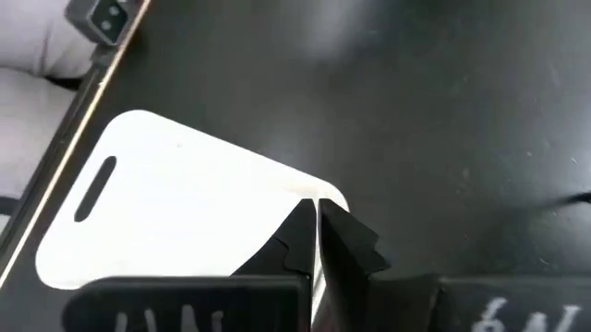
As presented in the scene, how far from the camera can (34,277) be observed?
11.10 inches

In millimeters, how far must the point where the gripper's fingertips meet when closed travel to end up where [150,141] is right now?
198

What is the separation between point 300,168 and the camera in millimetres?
306

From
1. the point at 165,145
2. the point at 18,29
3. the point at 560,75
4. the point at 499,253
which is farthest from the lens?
the point at 18,29

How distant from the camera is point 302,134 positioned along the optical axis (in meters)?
0.314

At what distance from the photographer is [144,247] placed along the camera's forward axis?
0.285m

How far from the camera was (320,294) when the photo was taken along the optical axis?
0.277m

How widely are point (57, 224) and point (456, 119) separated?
0.372m

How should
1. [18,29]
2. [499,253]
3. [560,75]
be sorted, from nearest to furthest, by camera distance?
[499,253]
[560,75]
[18,29]

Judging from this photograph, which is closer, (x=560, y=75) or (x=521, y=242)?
(x=521, y=242)

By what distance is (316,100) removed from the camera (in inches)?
12.70

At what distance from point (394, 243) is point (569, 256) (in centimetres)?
17.0

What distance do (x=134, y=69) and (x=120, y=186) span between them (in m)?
0.144

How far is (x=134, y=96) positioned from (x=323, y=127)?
206 millimetres

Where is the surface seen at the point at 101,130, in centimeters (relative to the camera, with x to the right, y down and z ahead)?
(-20.2, -3.7, 31.4)

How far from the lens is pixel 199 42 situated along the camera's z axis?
0.337 meters

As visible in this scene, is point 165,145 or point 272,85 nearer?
point 165,145

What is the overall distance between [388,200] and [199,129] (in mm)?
206

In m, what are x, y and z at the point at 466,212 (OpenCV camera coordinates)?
(0.173, 0.047, 0.298)

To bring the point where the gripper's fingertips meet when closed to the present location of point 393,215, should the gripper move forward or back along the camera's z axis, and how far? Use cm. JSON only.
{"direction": "forward", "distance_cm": 18.8}

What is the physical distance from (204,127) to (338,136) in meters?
0.140

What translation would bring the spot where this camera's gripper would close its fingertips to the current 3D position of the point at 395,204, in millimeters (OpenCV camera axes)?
(91, 20, 190)

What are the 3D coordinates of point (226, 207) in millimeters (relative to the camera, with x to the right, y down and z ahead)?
(-65, 42, 296)

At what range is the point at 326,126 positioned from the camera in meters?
0.316

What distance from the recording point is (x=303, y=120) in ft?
1.042

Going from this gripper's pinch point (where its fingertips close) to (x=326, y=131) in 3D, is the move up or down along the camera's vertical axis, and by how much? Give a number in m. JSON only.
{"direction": "up", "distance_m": 0.054}
